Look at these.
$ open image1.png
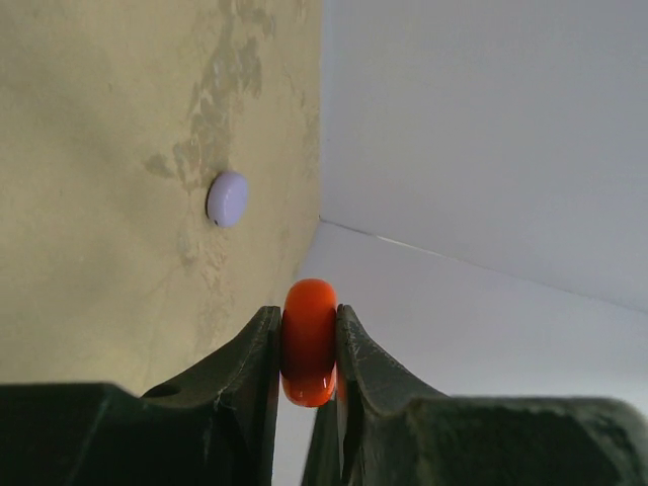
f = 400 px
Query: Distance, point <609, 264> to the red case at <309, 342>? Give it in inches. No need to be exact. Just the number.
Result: 33
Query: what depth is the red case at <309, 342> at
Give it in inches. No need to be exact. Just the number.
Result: 5
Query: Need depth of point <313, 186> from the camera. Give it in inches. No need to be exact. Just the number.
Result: 29
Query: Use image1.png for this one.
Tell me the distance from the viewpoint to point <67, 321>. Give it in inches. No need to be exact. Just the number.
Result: 8
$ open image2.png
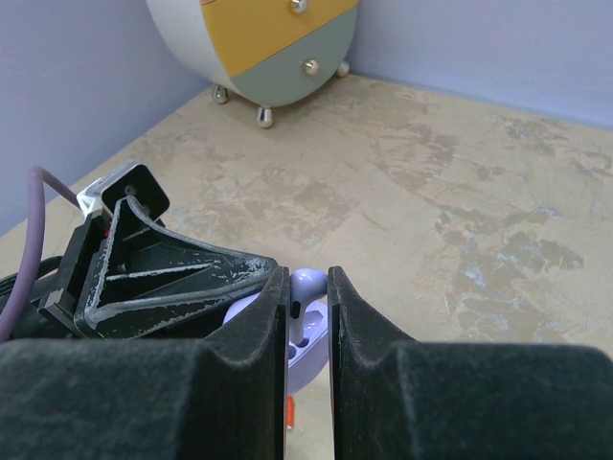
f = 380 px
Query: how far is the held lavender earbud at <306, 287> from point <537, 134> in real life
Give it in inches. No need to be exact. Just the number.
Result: 16
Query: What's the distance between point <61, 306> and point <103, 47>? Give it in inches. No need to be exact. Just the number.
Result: 21
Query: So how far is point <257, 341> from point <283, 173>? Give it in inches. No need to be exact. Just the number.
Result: 16
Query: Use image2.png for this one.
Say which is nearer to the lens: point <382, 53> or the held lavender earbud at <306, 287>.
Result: held lavender earbud at <306, 287>
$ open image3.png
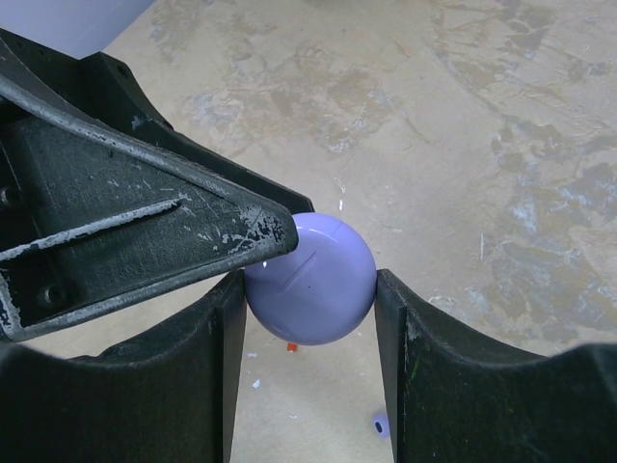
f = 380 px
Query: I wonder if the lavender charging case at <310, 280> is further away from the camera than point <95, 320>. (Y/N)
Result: N
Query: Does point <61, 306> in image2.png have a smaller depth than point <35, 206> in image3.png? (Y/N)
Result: N
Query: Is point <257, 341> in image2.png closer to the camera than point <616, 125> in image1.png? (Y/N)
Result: Y
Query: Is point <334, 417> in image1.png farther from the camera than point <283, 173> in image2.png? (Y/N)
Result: N
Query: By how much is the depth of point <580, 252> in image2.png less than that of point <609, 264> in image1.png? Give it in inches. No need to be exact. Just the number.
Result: 17
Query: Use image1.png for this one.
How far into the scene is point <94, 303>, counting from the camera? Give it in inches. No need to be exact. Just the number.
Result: 9
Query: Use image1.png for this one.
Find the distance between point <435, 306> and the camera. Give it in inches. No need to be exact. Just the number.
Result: 33
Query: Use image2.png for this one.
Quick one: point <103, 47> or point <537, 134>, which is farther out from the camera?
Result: point <103, 47>
